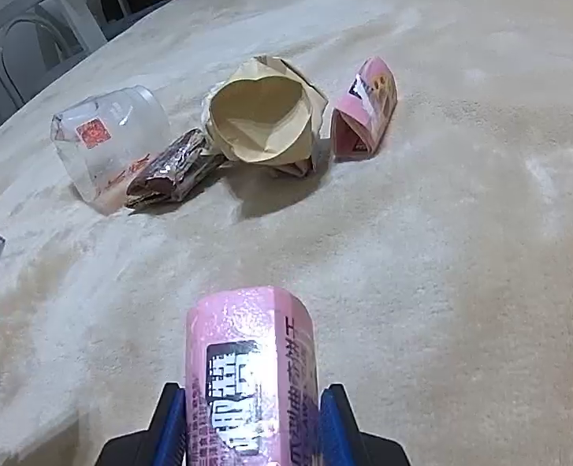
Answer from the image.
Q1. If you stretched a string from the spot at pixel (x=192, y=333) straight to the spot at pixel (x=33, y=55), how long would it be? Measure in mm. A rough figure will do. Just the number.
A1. 1838

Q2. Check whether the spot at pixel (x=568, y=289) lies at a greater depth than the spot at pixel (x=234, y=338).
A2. yes

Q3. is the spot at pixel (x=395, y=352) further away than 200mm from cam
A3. no

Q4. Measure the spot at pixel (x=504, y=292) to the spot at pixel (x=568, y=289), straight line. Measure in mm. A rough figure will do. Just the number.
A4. 27

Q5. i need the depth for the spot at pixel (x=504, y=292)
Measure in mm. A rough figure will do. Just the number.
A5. 172

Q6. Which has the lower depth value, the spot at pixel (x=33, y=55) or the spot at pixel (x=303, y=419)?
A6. spot at pixel (x=303, y=419)

